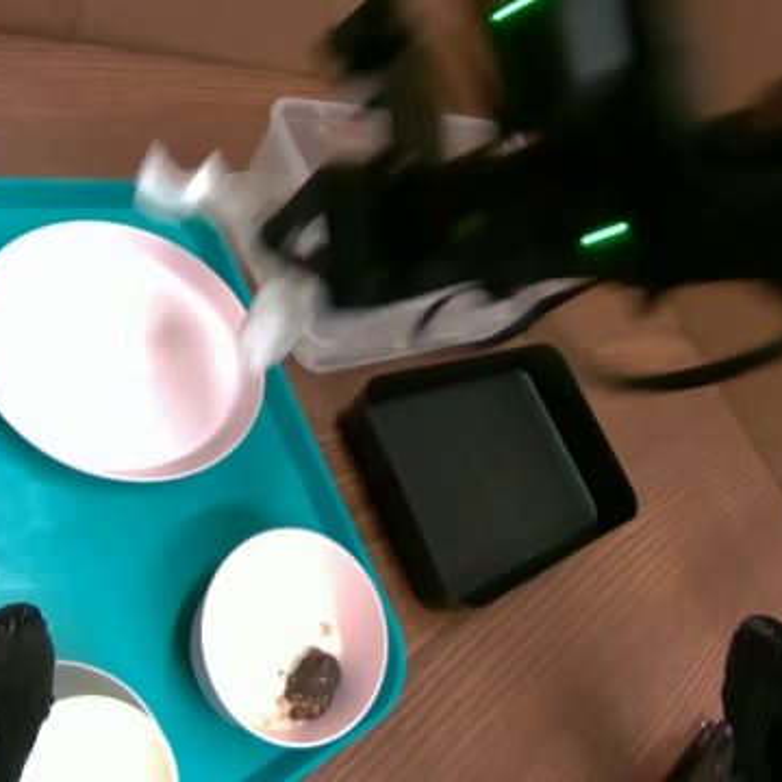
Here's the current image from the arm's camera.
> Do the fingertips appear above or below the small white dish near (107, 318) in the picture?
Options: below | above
below
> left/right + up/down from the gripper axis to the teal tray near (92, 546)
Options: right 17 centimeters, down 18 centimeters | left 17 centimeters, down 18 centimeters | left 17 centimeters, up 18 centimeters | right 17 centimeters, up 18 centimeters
left 17 centimeters, down 18 centimeters
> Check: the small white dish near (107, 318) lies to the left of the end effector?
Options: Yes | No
Yes
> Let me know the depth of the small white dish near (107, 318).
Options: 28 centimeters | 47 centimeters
47 centimeters
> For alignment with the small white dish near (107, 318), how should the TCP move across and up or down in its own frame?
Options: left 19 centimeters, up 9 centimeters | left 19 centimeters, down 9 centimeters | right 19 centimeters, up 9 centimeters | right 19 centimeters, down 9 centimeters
left 19 centimeters, down 9 centimeters
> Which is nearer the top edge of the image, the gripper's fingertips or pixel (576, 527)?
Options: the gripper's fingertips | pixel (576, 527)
pixel (576, 527)
